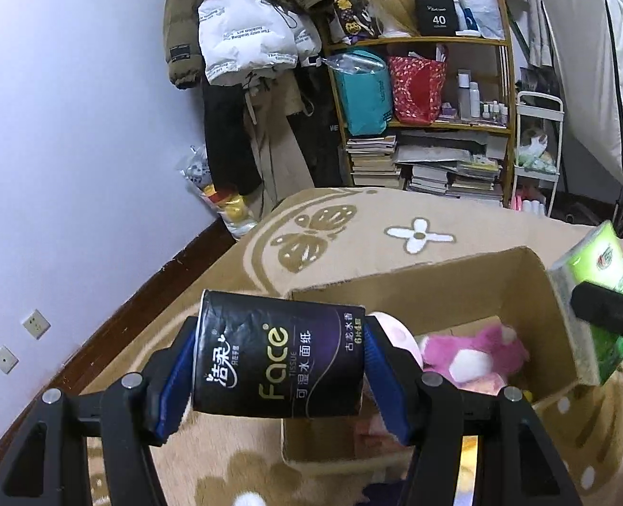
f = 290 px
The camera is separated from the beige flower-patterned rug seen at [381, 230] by 475 mm.
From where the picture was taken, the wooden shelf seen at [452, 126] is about 914 mm away.
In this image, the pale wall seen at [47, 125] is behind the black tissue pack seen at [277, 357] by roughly 502 mm.
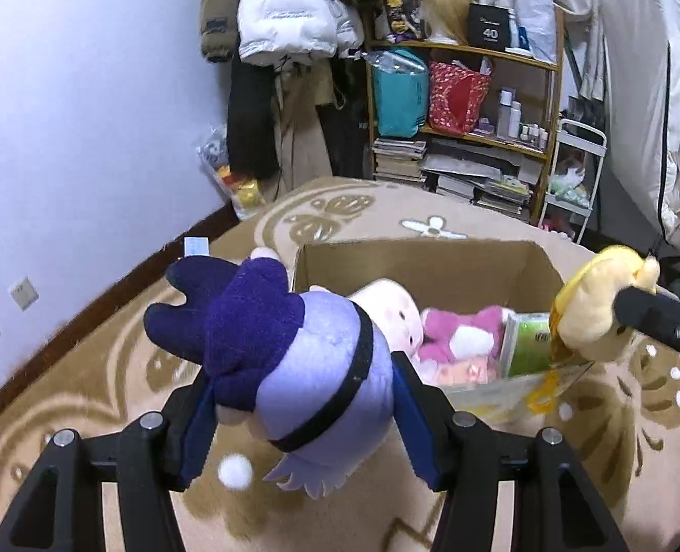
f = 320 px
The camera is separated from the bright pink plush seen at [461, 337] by 279 mm.
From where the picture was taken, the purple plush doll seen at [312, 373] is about 91 mm away.
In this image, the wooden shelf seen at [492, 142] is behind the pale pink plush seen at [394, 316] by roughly 687 mm.
